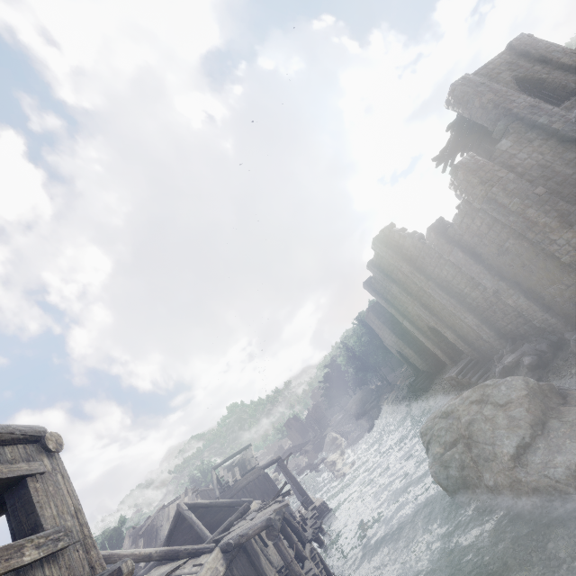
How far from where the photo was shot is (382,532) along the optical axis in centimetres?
1703

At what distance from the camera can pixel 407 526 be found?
15500 millimetres

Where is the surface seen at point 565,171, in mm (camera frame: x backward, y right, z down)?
(-13031, 12563, -5274)

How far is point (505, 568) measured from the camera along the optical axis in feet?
30.5

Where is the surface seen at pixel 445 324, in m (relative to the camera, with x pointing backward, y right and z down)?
(-24.67, 13.45, 3.12)

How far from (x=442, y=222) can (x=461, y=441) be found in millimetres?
12416

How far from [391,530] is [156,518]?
25.6 m

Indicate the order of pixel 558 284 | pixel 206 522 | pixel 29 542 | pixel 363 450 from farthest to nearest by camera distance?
pixel 363 450 → pixel 206 522 → pixel 558 284 → pixel 29 542

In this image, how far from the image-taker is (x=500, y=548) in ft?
32.9

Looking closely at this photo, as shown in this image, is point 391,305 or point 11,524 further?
point 391,305

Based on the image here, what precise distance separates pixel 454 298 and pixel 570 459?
43.9 feet

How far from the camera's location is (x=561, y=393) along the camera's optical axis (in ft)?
35.3

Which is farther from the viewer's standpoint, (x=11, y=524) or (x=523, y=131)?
(x=523, y=131)

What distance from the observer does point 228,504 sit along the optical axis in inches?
803

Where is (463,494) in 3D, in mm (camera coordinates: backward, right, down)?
(-12719, 7770, 9122)

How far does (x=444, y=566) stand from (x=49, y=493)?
14158mm

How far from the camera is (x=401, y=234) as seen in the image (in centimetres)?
2150

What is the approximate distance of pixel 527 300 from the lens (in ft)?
51.0

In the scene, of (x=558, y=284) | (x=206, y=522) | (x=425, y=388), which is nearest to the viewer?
(x=558, y=284)

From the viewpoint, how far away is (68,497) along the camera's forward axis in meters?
5.04

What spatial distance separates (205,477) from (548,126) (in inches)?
3093

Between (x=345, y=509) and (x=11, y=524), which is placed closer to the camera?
(x=11, y=524)

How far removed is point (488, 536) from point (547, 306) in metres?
11.4
